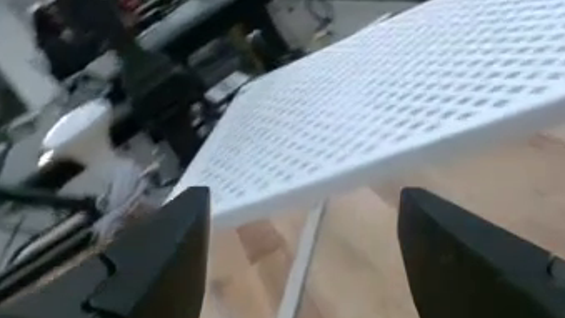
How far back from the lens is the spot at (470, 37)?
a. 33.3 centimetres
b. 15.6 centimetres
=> a
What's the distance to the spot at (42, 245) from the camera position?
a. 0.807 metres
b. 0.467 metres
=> a
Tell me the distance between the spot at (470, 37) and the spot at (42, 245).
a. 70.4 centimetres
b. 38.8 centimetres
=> a
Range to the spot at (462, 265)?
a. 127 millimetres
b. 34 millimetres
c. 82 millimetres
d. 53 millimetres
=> c
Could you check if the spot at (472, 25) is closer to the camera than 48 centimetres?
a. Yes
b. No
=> a
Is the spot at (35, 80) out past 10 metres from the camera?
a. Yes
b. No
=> b
